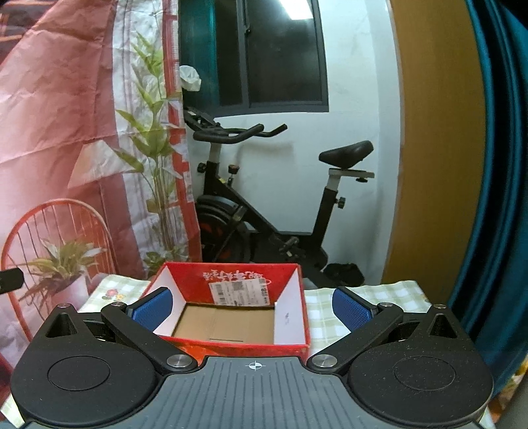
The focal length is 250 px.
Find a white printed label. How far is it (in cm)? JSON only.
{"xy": [250, 292], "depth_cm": 55.2}
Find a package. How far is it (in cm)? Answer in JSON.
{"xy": [228, 309], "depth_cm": 57.3}
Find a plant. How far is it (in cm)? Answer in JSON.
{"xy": [68, 261], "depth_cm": 57.5}
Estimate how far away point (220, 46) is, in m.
1.330
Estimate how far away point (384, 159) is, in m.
1.024
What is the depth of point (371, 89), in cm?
100.9
